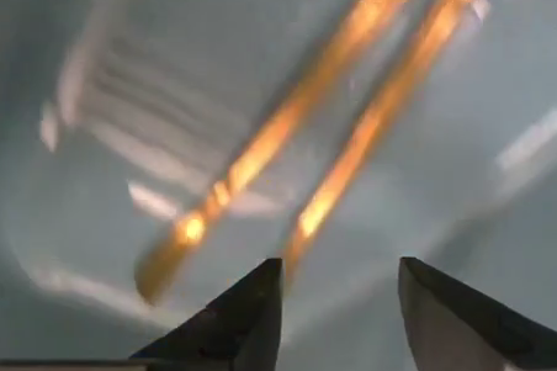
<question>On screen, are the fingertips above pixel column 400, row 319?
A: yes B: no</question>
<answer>A</answer>
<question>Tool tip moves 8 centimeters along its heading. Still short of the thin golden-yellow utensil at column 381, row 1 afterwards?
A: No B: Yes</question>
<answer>A</answer>
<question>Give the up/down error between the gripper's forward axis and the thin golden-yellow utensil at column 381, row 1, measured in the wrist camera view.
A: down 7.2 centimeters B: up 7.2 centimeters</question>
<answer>B</answer>
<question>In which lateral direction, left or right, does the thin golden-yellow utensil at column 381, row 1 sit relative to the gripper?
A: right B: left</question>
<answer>A</answer>
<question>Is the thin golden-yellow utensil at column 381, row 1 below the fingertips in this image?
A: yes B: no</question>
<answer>B</answer>
